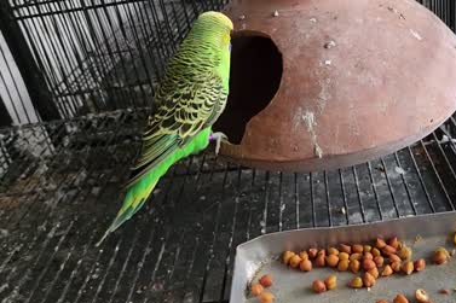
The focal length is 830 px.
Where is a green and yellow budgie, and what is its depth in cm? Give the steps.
Pixel: (182, 110)
Opposite edges: (97, 245), (225, 16)
Apparent size = sqrt((225 - 97)^2 + (245 - 16)^2) = 262 px
Real size ≈ 17.5 cm
Distance from the camera = focal length * real size / apparent size = 830 * 17.5 / 262 = 55.4 cm
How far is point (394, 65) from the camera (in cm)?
53.5
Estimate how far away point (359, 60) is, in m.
0.536
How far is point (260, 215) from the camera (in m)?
0.746
